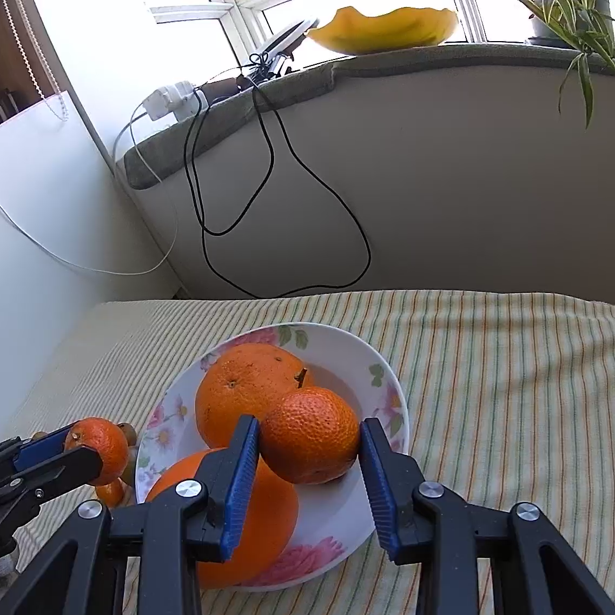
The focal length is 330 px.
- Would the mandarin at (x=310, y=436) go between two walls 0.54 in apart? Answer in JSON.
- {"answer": false}
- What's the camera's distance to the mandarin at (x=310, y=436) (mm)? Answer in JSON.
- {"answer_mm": 103}
